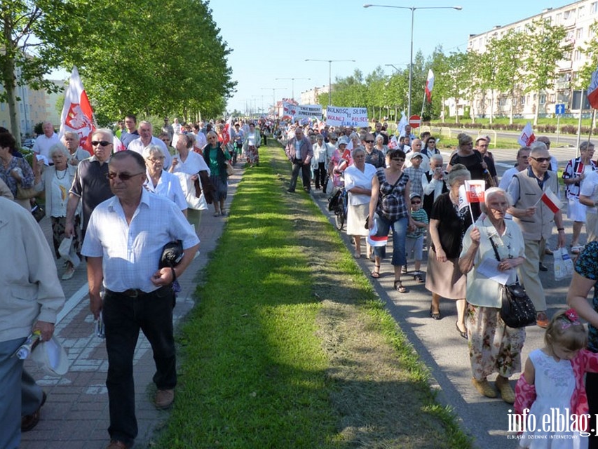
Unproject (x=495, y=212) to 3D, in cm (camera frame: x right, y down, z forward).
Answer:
(154, -10, 442)

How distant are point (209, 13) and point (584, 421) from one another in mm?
42853

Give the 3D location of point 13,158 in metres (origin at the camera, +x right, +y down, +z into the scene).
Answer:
(-3.55, -0.81, 7.04)

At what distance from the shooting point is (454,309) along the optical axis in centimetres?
666

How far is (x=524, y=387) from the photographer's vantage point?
332 centimetres

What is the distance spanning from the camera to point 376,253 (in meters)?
7.97

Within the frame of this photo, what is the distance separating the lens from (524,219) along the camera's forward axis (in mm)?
6334

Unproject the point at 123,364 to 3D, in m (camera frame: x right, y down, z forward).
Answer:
(-1.12, 0.89, 3.61)

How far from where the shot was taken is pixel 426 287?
20.7 ft

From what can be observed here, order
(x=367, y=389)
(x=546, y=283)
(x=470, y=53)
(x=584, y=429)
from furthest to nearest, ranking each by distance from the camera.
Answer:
1. (x=470, y=53)
2. (x=546, y=283)
3. (x=367, y=389)
4. (x=584, y=429)

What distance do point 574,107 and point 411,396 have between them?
25054mm

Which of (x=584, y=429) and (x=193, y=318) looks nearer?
(x=584, y=429)

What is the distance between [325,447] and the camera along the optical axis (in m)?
3.64

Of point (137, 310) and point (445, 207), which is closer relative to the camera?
point (137, 310)

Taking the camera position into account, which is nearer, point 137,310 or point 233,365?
point 137,310

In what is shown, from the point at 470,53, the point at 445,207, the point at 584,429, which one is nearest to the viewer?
the point at 584,429

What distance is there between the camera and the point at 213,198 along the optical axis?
38.4 ft

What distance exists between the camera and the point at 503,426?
13.4ft

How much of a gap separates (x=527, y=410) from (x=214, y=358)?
2654 millimetres

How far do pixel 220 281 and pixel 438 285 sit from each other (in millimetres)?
2802

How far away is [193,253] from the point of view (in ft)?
12.5

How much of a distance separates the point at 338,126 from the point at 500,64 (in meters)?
45.8

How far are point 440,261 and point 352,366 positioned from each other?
1547 millimetres
